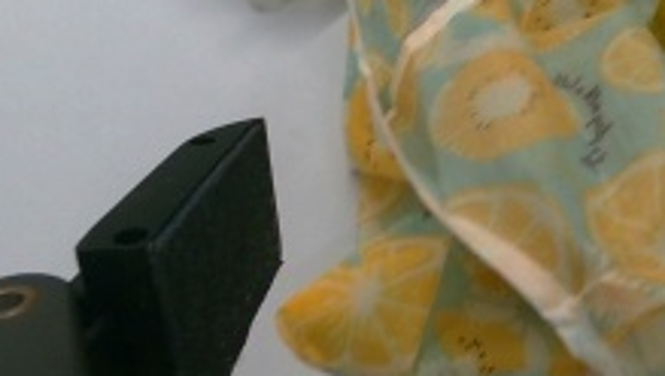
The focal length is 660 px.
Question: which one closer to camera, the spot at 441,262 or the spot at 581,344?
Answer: The spot at 581,344

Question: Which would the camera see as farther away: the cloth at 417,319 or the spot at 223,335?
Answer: The cloth at 417,319

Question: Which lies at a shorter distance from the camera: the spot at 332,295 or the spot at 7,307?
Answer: The spot at 7,307

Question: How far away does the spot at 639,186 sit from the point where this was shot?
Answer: 15.4 cm

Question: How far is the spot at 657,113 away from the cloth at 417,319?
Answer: 8.4 cm

